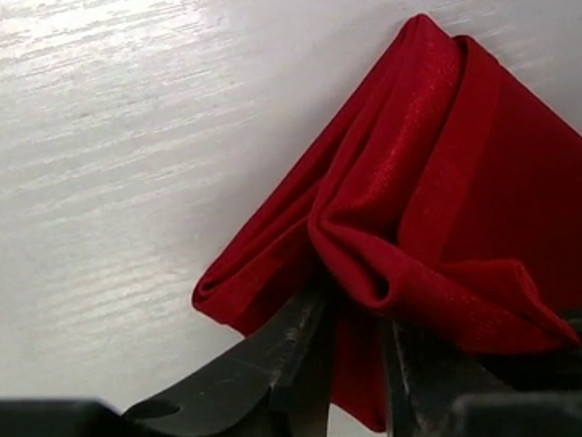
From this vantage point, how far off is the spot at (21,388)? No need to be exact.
17 cm
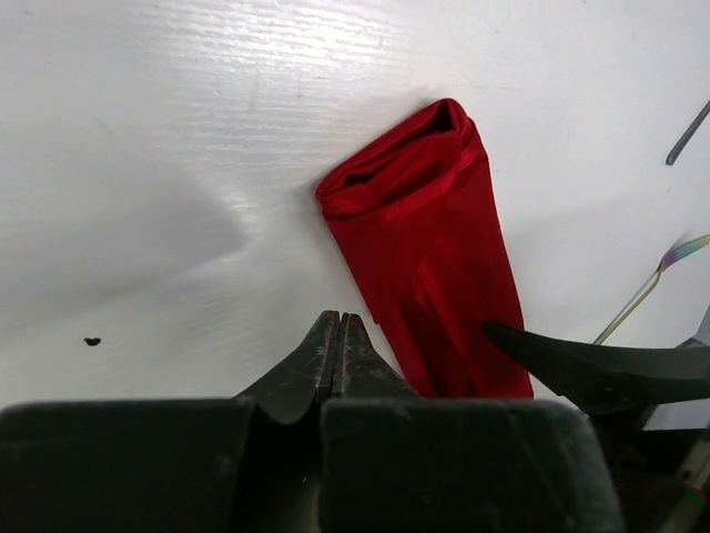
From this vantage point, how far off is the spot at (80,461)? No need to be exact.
3 cm
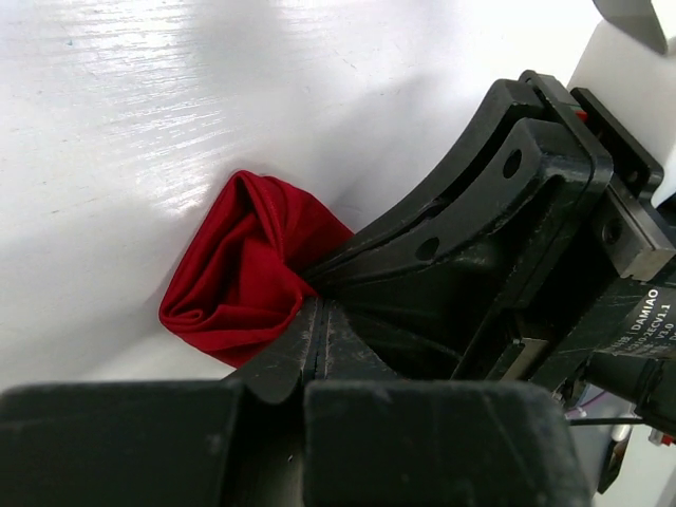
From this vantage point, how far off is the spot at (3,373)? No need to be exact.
12 cm
